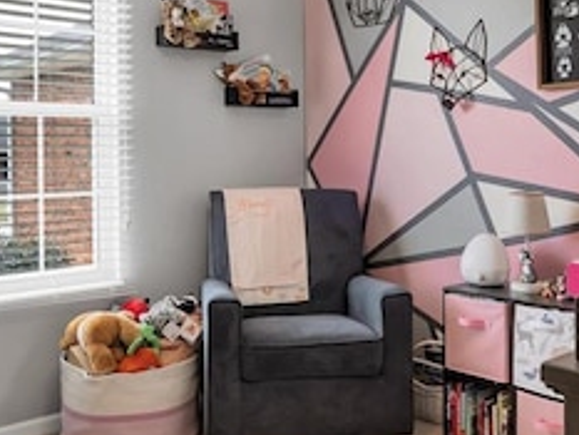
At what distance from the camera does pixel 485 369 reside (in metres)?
2.95

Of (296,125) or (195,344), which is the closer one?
(195,344)

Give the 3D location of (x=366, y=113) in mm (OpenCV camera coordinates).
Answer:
(404, -551, 3759)

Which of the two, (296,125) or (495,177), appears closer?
(495,177)

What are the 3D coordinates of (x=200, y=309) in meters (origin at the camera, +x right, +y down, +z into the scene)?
(-0.40, 0.40, 3.32)

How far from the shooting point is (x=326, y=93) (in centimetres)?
397

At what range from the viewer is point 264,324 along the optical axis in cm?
319

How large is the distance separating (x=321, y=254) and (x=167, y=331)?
83cm

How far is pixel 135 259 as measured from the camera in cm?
347

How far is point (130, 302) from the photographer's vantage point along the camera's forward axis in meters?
3.33

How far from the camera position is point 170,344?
123 inches

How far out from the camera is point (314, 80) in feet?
13.2

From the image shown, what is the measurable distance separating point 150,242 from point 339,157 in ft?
3.63

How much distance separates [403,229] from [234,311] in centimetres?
110

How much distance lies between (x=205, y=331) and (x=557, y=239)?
4.94ft

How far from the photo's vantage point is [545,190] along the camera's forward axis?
120 inches

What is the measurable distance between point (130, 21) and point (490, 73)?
1673 mm

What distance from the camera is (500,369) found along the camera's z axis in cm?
290

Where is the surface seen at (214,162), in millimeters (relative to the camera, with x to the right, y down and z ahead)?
(-376, -289, 3727)

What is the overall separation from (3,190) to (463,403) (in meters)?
2.13
